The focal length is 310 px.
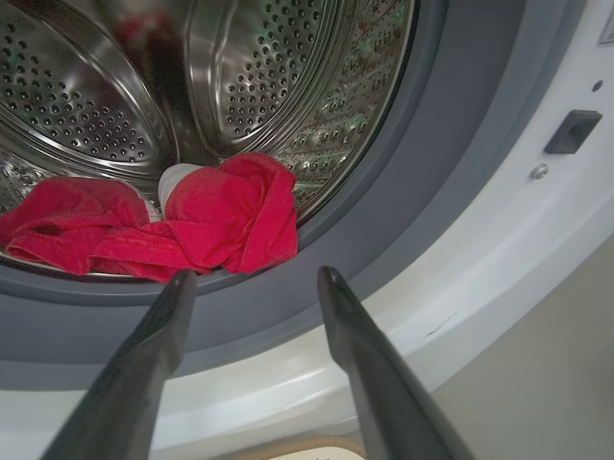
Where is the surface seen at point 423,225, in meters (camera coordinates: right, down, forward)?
(0.072, -0.002, 0.205)

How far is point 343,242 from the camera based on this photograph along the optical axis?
24.3 cm

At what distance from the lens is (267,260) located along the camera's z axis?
0.736 feet

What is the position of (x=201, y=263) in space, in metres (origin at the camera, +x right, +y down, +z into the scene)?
(-0.073, 0.023, 0.209)

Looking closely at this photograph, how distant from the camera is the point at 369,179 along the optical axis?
0.250 metres

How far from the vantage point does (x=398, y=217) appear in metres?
0.221

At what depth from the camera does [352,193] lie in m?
0.255

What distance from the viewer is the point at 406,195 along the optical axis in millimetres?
221

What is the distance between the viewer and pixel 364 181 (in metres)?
0.252

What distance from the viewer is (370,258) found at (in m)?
0.222

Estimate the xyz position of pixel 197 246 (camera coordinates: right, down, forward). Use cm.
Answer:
(-7.7, 1.2, 21.0)

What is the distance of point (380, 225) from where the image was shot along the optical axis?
0.756 ft
